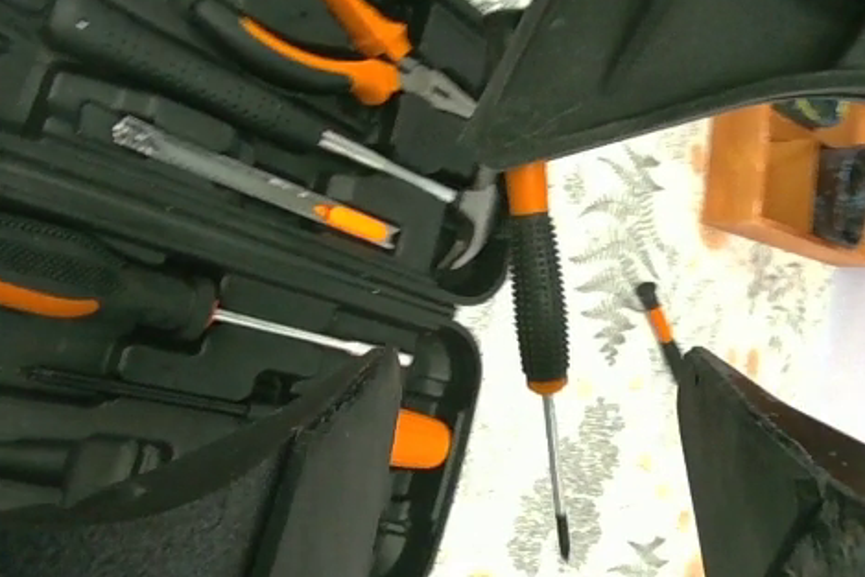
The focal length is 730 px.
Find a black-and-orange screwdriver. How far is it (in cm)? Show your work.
Position in the image: (539, 299)
Edge pixels: (522, 364), (568, 359)
Span in the image = sqrt((568 - 522)^2 + (364 - 359)^2) = 46 px
Actual span ≈ 1.2 cm
Distance = focal length * actual span / span in the image = 730 * 1.2 / 46 = 19.0 cm
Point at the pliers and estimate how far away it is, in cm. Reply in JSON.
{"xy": [375, 78], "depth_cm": 32.8}
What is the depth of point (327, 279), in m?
0.310
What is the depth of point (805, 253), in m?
0.668
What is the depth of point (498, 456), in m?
0.429
